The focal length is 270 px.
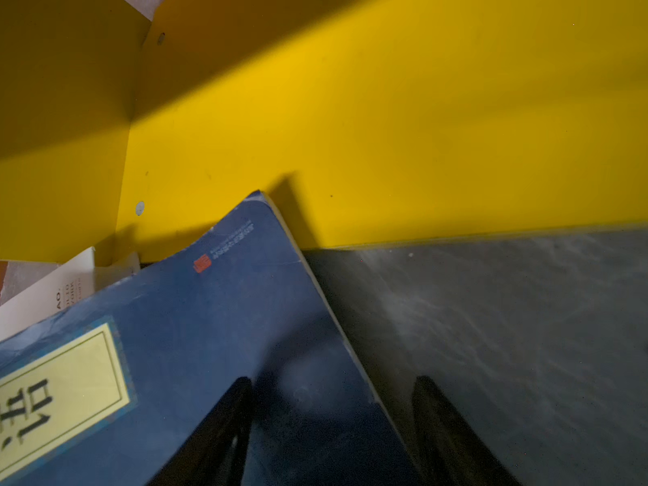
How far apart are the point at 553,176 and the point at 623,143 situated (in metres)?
0.016

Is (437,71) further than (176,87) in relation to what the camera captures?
No

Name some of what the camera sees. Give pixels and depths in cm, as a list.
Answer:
- yellow title label [74,391]: 10.7 cm
- grey marble worktop [542,337]: 8.2 cm

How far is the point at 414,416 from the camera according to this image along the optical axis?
0.314 feet

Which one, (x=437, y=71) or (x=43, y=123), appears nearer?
(x=437, y=71)

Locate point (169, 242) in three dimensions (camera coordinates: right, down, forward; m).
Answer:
(-0.094, 0.000, 0.170)

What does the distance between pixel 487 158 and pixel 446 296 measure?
0.046 m

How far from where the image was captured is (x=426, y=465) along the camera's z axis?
0.084 metres

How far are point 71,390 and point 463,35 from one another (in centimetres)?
19.0

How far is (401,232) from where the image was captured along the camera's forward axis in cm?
9.9

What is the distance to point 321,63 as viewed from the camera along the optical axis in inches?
4.94

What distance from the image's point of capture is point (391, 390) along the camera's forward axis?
0.340 feet

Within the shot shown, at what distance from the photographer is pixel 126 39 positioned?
8.50 inches

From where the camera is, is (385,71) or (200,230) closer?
(385,71)

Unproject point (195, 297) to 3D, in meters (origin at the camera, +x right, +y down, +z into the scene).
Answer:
(-0.051, 0.020, 0.109)

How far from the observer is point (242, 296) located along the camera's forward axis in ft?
0.347

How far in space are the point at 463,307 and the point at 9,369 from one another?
0.560ft

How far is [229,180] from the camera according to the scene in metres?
0.149
